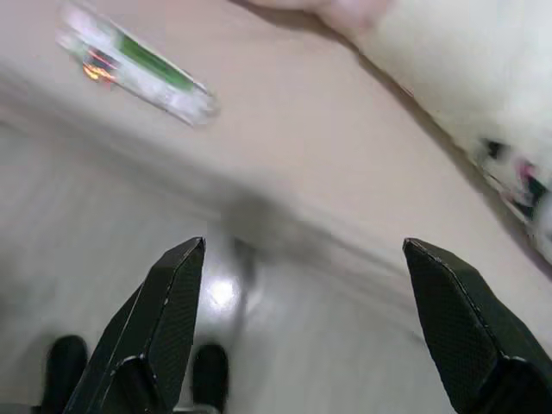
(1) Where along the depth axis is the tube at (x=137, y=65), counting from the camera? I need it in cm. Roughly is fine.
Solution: Roughly 27 centimeters from the viewpoint.
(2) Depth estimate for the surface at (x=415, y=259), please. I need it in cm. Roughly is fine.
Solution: Roughly 11 centimeters from the viewpoint.
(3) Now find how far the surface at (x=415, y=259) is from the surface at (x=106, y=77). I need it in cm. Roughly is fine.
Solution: approx 26 centimeters
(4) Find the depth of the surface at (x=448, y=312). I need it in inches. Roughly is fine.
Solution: I'd say 3 inches.
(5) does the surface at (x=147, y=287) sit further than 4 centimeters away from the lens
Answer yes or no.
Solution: yes
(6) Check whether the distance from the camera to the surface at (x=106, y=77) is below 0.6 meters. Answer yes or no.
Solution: yes
